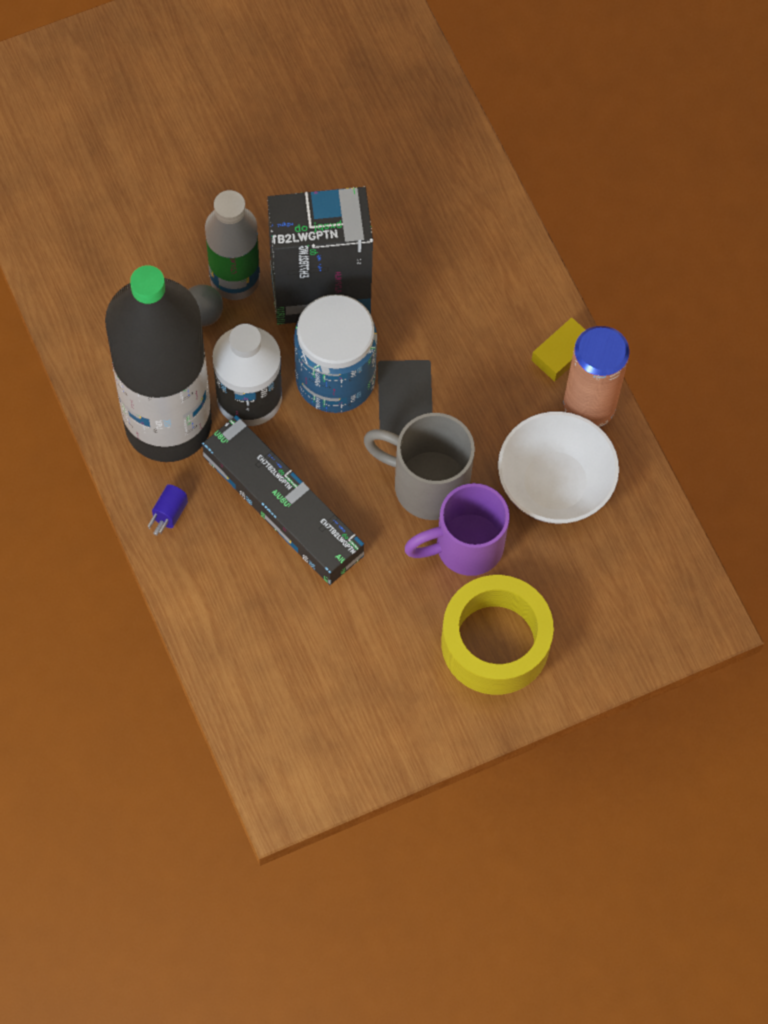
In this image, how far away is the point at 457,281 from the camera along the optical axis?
2.62 metres

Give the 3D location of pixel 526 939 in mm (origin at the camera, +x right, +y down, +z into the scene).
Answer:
(171, 513, 3056)

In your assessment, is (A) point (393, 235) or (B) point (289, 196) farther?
(A) point (393, 235)

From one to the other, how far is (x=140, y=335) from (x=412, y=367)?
0.37m

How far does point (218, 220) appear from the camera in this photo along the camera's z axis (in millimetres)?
2490

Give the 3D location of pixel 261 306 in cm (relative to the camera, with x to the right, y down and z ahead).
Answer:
(-12.5, -21.0, 260.9)

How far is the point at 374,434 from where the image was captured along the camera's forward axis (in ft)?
8.12

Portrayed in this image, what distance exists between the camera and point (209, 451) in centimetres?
251.1

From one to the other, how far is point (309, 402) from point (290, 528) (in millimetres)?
150

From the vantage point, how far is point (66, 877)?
3074 millimetres

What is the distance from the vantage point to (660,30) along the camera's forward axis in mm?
3536

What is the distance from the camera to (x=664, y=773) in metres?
3.14

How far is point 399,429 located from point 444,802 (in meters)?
0.71

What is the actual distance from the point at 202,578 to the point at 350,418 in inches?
8.86

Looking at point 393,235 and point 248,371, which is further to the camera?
point 393,235

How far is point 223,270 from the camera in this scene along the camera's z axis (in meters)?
2.55
